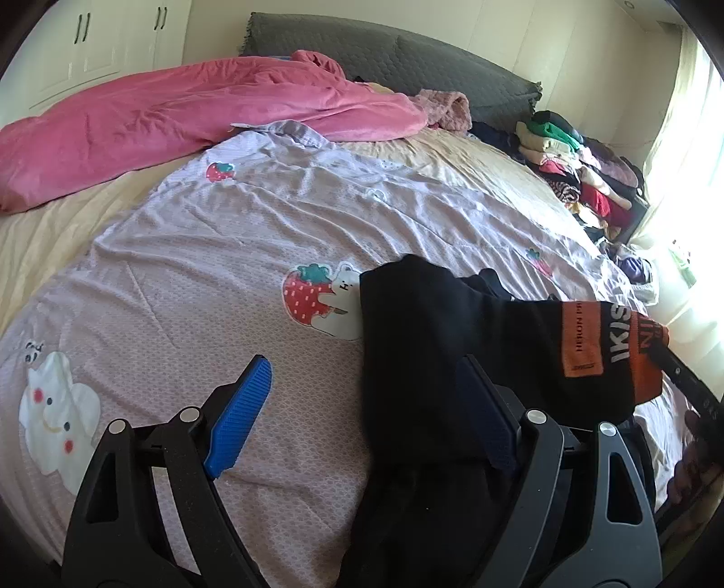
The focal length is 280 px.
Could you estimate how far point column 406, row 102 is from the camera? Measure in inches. ~35.4 in.
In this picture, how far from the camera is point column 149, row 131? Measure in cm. ~40.2 cm.
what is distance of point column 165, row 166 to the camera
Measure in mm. ~426 mm.
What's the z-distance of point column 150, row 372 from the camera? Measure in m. ~0.161 m.
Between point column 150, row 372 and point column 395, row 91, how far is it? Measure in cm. ~195.3 cm.
